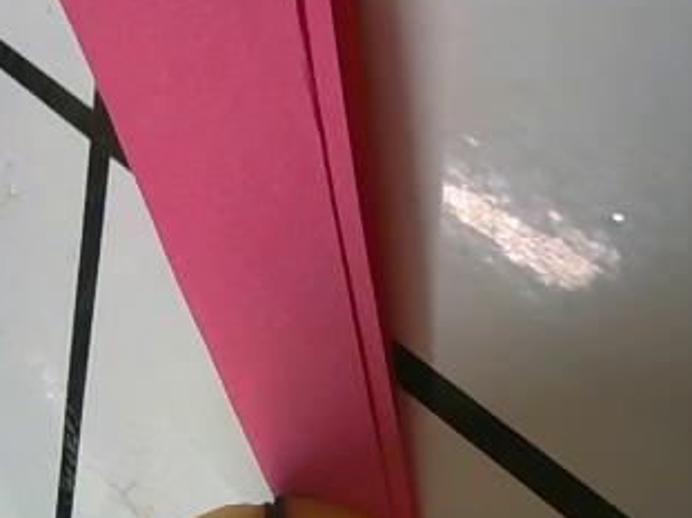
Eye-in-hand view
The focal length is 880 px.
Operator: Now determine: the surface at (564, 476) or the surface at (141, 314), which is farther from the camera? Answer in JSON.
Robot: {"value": "surface at (141, 314)"}
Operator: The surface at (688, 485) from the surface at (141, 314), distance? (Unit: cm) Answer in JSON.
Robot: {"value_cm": 6.4}
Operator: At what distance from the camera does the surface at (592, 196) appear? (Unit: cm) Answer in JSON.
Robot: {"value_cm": 6.2}
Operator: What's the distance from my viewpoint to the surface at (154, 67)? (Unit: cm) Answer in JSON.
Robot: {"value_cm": 8.6}
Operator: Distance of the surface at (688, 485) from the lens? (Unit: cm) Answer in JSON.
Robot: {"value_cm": 6.4}
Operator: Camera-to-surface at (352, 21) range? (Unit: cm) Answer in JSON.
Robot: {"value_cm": 7.0}
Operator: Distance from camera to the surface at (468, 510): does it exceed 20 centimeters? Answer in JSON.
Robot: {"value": false}
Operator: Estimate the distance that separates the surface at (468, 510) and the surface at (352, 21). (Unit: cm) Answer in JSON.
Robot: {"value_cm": 4.3}
